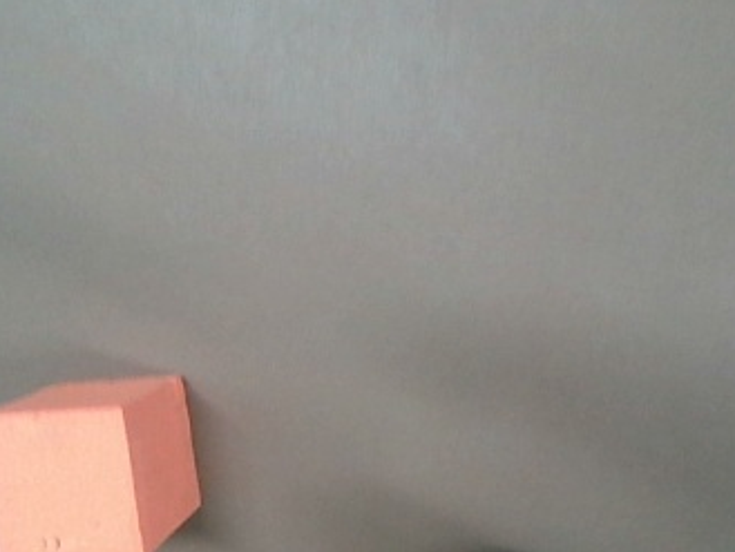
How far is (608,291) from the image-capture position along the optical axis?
34.4 centimetres

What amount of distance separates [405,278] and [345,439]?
0.07 m

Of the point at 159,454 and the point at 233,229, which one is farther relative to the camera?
the point at 233,229

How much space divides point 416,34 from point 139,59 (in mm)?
112

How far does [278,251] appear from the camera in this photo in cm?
36.1

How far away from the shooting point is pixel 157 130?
0.36m

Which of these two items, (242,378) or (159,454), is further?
(242,378)

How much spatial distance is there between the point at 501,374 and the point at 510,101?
109 mm

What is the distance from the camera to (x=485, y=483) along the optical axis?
358mm

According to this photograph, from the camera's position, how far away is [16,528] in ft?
1.06

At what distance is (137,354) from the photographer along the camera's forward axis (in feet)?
1.22

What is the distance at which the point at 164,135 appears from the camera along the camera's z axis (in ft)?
1.19

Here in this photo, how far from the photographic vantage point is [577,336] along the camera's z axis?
1.140ft

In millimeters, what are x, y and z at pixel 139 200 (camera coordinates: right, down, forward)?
(-94, -31, 367)

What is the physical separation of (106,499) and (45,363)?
8.9cm

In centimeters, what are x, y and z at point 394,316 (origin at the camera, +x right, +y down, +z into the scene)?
(1.1, 1.7, 35.7)

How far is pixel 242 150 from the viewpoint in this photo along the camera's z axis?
0.36 metres

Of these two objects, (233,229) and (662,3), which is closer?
(662,3)

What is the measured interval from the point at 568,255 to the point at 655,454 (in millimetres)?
90

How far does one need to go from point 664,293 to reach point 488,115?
9.9 cm

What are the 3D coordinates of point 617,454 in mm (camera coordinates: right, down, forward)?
(103, 74, 349)
